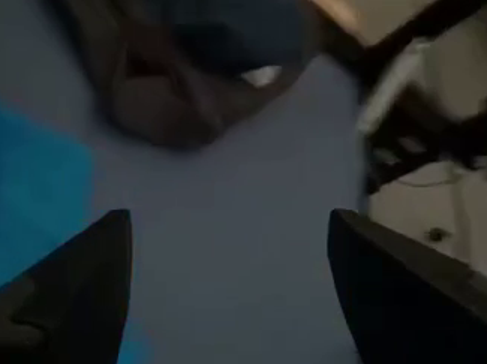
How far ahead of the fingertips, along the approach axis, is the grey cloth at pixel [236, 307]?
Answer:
0.230 m
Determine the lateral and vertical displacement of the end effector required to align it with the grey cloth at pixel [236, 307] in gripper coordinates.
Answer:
right: 0.023 m, then down: 0.201 m
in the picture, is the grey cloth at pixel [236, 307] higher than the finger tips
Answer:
no
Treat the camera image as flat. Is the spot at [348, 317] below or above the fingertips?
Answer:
below
